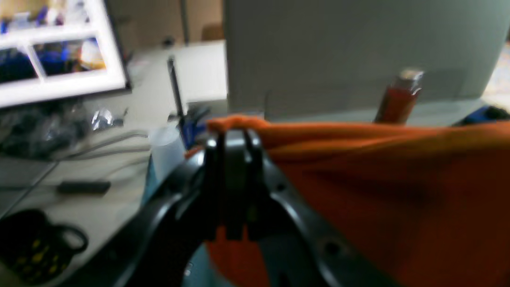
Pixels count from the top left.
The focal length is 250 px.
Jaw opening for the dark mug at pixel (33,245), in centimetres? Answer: Something like 8.7 centimetres.
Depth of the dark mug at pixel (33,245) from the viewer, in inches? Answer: Somewhere near 14.4 inches.
